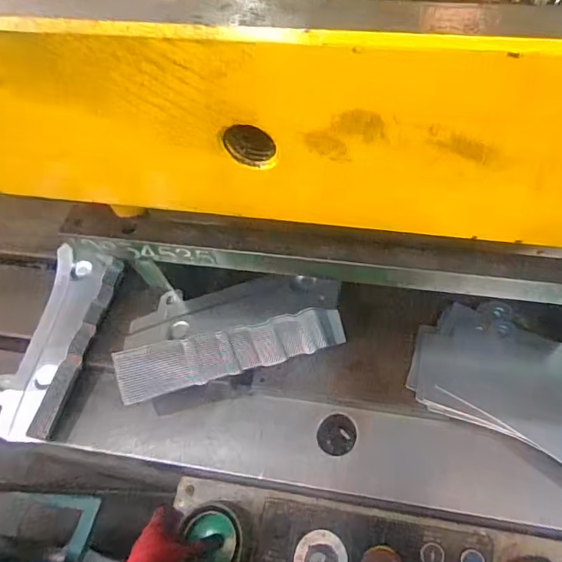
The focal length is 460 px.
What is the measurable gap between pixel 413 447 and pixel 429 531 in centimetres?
11.4

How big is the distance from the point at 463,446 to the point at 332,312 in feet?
0.786

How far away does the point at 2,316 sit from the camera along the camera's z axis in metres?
0.881

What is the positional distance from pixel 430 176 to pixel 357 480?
1.705 feet

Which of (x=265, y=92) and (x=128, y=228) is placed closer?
(x=265, y=92)

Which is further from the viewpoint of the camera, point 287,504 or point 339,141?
point 287,504

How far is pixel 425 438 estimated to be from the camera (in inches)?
23.22

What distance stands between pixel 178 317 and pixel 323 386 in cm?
23.1

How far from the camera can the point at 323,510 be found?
63.5cm

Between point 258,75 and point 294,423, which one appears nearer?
point 258,75

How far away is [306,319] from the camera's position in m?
0.555

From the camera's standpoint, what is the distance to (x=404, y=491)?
0.590 m

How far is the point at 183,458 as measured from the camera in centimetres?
66.3

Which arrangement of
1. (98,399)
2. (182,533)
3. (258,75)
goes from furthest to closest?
(98,399), (182,533), (258,75)

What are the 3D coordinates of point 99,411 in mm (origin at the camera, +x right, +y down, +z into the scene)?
(-248, 181, 709)

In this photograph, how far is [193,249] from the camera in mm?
591

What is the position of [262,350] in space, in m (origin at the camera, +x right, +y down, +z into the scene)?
(-0.019, 0.085, 0.594)

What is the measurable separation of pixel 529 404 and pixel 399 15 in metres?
0.560

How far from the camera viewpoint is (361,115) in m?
0.161

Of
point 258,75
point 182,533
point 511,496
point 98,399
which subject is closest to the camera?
point 258,75

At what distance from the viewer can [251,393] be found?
2.216 ft

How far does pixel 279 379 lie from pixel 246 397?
0.059 m

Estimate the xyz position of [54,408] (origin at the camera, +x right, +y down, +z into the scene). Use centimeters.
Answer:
(-29.8, 16.9, 68.7)
